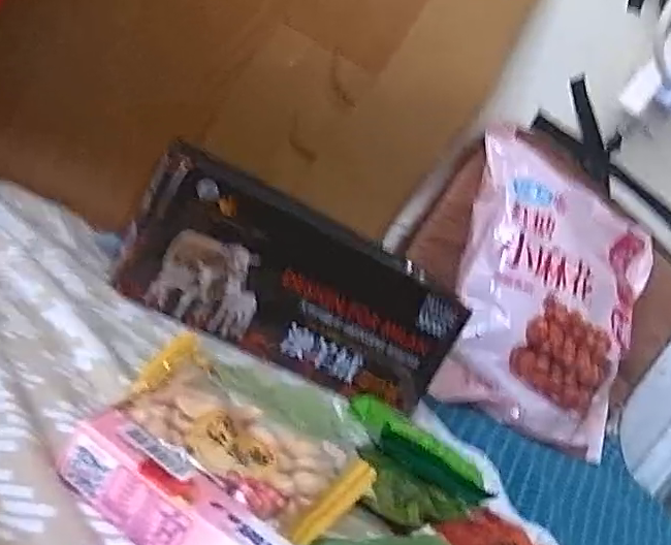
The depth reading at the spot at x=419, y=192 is 26 inches.
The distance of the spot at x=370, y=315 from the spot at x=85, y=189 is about 9 inches.
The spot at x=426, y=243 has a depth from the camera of 26 inches.
